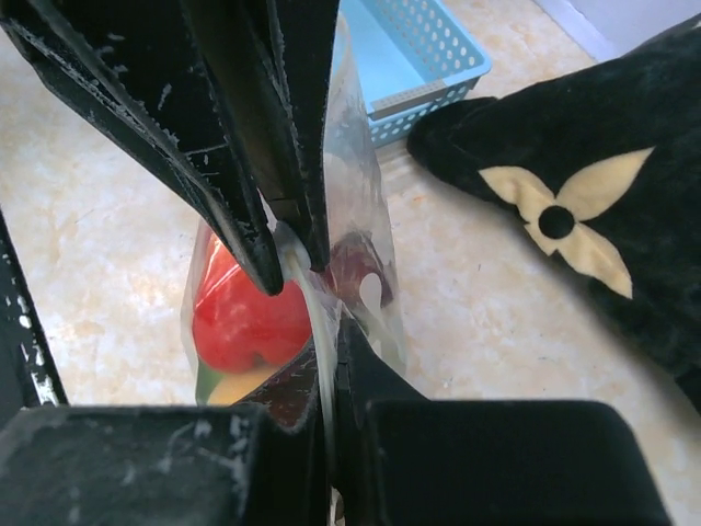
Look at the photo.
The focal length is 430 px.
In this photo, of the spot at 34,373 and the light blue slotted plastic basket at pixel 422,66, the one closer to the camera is the spot at 34,373.
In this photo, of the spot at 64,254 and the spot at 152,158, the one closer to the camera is the spot at 152,158.
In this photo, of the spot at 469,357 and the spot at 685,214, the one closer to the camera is the spot at 685,214.
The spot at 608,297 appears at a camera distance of 363 mm.
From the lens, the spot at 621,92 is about 317 mm away.
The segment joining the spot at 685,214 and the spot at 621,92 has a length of 100 mm.
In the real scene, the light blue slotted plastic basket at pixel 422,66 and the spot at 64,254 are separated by 419 mm, point to point.
